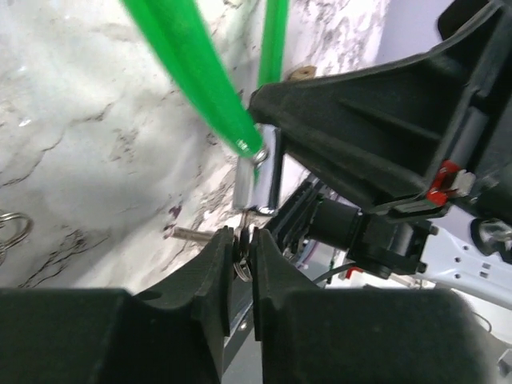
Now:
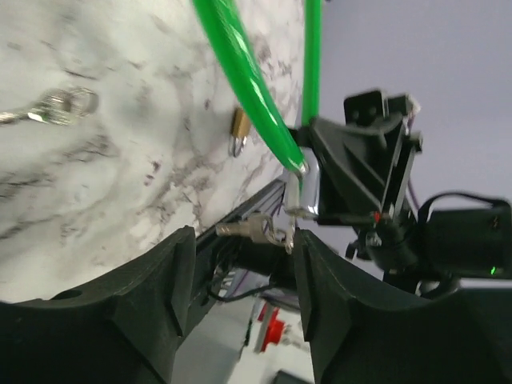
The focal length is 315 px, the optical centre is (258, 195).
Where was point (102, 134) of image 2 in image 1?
[72, 231]
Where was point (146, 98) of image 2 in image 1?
[130, 149]
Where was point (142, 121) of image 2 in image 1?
[132, 179]
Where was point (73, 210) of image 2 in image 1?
hidden
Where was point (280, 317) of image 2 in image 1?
hidden
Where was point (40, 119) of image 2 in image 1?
out of view
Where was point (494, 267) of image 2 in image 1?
moved
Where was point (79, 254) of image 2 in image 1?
hidden
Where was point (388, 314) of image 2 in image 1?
on the gripper
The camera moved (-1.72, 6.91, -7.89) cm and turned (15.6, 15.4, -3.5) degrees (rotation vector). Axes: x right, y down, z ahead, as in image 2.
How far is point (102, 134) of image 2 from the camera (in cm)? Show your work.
Match in image 1: (72, 231)
Lens distortion: small
Corrected for the turn = (72, 231) rotated by (-15.6, -15.4, 3.5) degrees = (-97, 326)
Parallax in x = -97 - 102 = -199 px
Pixels from centre = -97 - 258 = -355 px
Depth = (focal length * move right - pixels from centre * move ahead) / parallax = (315 * (-1.72) - (-355) * (-7.89)) / (-199) = (-541.8 - 2800.95) / (-199) = -3342.75 / (-199) = 16.8 cm
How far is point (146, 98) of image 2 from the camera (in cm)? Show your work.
Match in image 1: (130, 149)
Lens distortion: small
Corrected for the turn = (130, 149) rotated by (-15.6, -15.4, 3.5) degrees = (18, 223)
Parallax in x = 18 - 146 = -128 px
Pixels from centre = 18 - 258 = -240 px
Depth = (focal length * move right - pixels from centre * move ahead) / parallax = (315 * (-1.72) - (-240) * (-7.89)) / (-128) = (-541.8 - 1893.6) / (-128) = -2435.4 / (-128) = 19.0 cm
